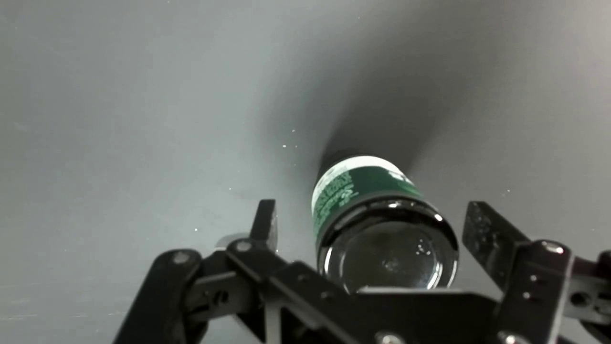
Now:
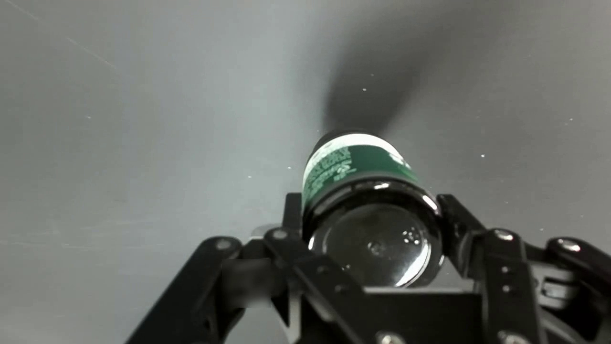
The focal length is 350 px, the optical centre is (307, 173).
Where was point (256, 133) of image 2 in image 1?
[156, 187]
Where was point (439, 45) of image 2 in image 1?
[366, 102]
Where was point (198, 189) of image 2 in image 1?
[84, 250]
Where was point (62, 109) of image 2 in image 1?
out of view
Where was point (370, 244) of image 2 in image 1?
moved
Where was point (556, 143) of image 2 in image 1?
hidden
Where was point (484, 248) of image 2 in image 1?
on the gripper
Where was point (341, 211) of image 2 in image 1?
moved
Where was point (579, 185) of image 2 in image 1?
hidden
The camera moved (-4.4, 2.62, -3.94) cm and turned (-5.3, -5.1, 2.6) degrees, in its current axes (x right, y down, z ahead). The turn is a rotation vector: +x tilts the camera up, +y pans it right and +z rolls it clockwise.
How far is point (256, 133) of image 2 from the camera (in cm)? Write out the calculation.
Same point in image 1: (156, 187)
Lens distortion: small
Corrected for the turn = (156, 187) rotated by (5.3, 5.1, -2.6) degrees = (192, 161)
Shift in x = 192 − 256 = -64 px
Pixels from centre = 192 − 307 = -115 px
Depth = (focal length × move right − pixels from centre × move ahead) / shift = (350 × (-4.4) − (-115) × (-3.94)) / (-64) = (-1540 − 453.1) / (-64) = -1993.1 / (-64) = 31.1 cm
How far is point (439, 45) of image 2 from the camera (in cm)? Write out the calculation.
Same point in image 1: (366, 102)
Lens distortion: small
Corrected for the turn = (366, 102) rotated by (5.3, 5.1, -2.6) degrees = (396, 62)
Shift in x = 396 − 439 = -43 px
Pixels from centre = 396 − 307 = 89 px
Depth = (focal length × move right − pixels from centre × move ahead) / shift = (350 × (-4.4) − 89 × (-3.94)) / (-43) = (-1540 − (-350.66)) / (-43) = -1189.34 / (-43) = 27.7 cm
